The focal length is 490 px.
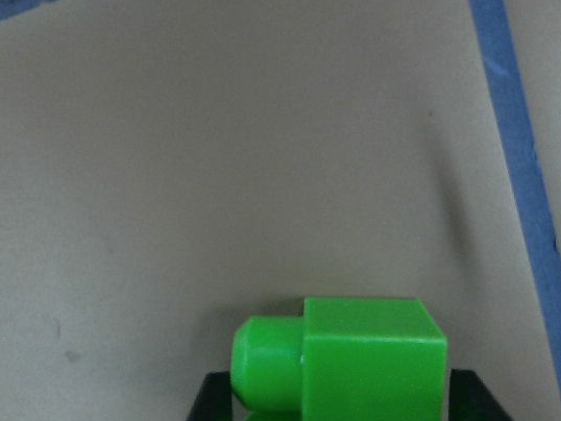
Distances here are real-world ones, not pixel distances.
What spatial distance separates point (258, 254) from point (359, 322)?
40 mm

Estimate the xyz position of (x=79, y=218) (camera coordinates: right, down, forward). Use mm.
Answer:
(-63, 3, 156)

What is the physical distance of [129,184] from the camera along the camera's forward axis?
6.06 inches

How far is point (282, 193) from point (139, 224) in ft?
0.15

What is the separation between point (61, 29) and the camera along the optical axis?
0.15m

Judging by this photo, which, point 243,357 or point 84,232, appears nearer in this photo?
point 243,357

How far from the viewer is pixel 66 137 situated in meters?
0.15

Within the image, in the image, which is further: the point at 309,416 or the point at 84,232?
the point at 84,232

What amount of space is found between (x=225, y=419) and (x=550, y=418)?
113 mm

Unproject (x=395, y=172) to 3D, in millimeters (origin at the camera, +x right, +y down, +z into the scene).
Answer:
(36, -12, 150)

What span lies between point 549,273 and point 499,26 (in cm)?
8.0

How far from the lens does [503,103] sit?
0.14 m

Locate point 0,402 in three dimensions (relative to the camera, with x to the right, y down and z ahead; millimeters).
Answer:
(-96, 66, 169)

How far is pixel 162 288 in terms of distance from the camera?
6.29 inches

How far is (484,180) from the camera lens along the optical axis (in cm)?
15.0

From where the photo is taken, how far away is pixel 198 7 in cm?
14.4

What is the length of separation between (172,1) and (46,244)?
0.09m

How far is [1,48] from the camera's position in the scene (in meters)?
0.15

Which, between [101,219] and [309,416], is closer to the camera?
[309,416]

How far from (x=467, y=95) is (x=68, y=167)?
12.5 centimetres

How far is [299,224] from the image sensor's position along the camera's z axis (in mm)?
154
